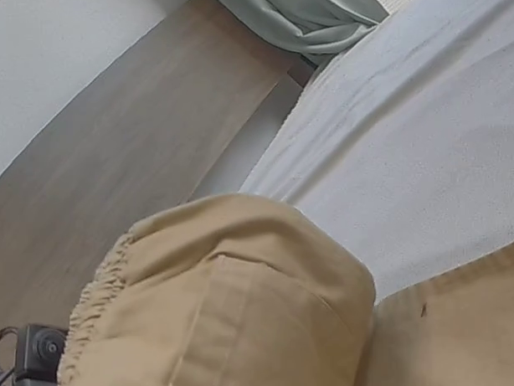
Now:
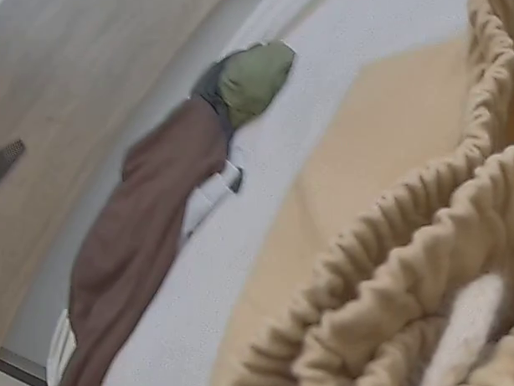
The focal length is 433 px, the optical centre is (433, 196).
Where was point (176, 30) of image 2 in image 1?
[185, 182]
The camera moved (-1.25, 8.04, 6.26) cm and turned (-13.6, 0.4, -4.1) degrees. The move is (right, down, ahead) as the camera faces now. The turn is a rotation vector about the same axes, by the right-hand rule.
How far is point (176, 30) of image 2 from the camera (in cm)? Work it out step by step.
Match in image 1: (185, 182)
Lens distortion: too large to triangulate
Estimated depth ≈ 91.5 cm
